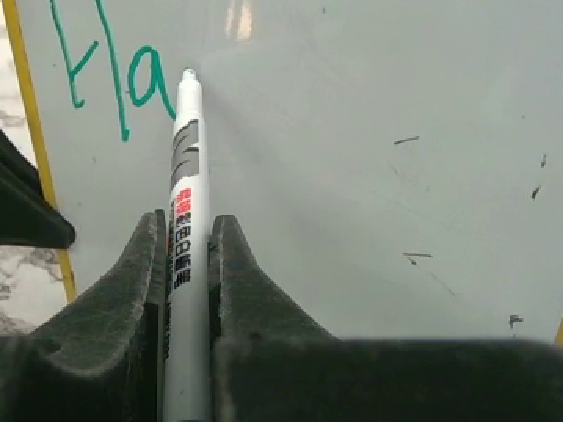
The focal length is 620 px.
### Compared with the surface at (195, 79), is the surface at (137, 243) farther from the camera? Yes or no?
No

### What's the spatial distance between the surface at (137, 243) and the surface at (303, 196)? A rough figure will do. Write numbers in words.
One hundred five millimetres

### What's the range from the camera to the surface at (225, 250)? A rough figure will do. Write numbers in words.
One hundred twenty-two millimetres

